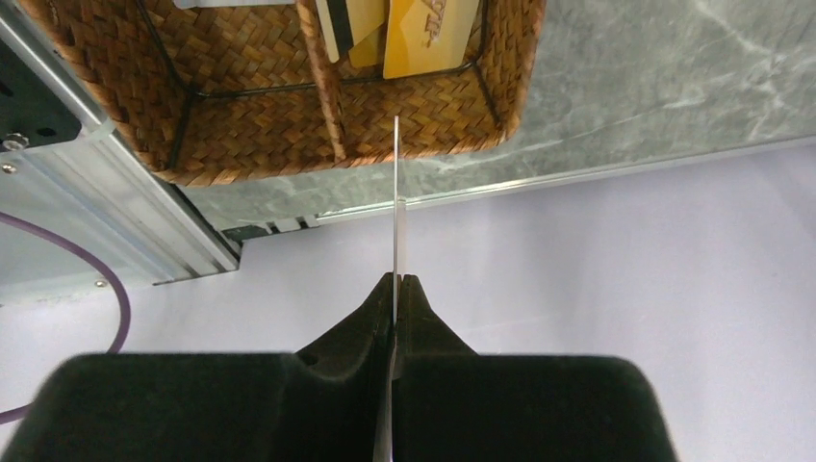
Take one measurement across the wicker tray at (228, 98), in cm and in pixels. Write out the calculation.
True size ≈ 19.0 cm
Edge pixels: (91, 92), (525, 92)
Size in the image = 525 − 91 = 434 px
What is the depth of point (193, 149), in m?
0.231
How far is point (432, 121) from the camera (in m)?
0.241
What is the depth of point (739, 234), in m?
0.378
